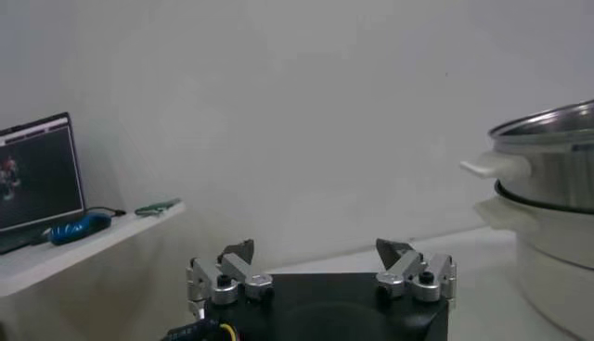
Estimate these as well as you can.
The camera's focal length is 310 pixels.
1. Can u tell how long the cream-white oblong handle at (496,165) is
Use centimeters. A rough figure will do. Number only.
7
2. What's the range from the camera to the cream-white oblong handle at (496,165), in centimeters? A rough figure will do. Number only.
31
